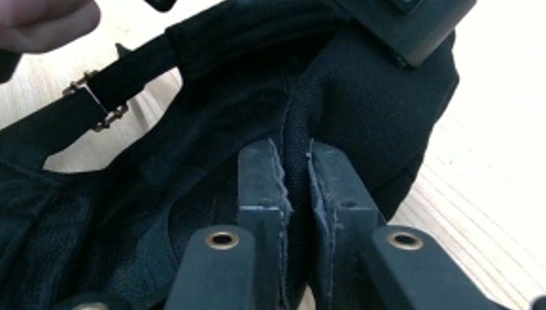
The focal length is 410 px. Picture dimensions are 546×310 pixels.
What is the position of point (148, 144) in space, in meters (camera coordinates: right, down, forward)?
(-0.059, -0.005, 0.191)

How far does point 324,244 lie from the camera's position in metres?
0.079

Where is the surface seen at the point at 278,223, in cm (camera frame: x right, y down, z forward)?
(0.1, 1.2, 7.5)

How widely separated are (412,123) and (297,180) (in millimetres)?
34

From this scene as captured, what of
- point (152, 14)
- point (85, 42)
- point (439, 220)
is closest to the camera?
point (439, 220)

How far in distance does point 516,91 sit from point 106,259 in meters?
0.249

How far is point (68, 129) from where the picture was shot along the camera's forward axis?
19.2cm

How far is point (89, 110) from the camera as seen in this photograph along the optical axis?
0.636 ft

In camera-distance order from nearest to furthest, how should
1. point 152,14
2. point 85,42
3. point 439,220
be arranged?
point 439,220
point 85,42
point 152,14

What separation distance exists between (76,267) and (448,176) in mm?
174

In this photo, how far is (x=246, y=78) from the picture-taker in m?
0.185

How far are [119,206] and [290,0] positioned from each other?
0.361 ft

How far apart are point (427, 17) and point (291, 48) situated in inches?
3.95

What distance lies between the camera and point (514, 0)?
33.4 cm

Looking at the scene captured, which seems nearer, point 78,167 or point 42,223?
point 42,223

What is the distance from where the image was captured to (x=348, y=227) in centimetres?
7.5

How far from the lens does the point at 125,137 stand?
216 mm

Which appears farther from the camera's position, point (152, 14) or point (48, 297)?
point (152, 14)

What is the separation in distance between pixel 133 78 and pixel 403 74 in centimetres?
13.8

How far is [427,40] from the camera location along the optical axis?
0.286 ft

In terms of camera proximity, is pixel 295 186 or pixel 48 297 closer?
pixel 295 186

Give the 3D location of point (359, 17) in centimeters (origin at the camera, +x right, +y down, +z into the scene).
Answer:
(1.8, -2.8, 8.5)

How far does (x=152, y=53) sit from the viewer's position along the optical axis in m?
0.190
